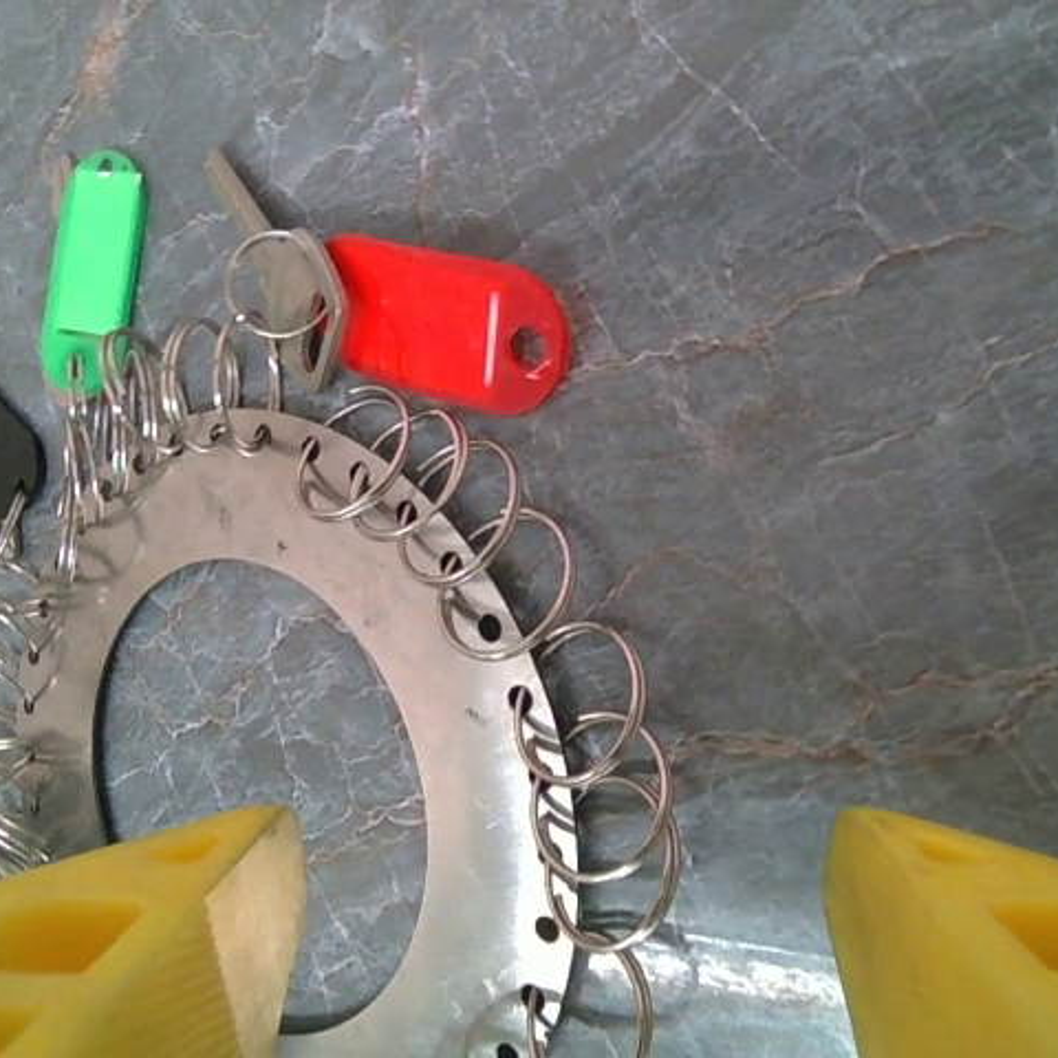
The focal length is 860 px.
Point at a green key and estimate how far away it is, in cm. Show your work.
Location: (93, 241)
Opposite edges: (77, 393), (111, 151)
Size in pixels = √((111 - 77)² + (393 - 151)²) = 244 px
True size ≈ 4.9 cm
Depth = focal length · true size / size in pixels = 860 · 4.9 / 244 = 17.3 cm
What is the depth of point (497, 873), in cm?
13.1
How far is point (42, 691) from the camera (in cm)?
18.6
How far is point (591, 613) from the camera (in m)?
0.125
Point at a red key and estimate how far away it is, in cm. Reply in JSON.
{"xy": [446, 325], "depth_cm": 12.6}
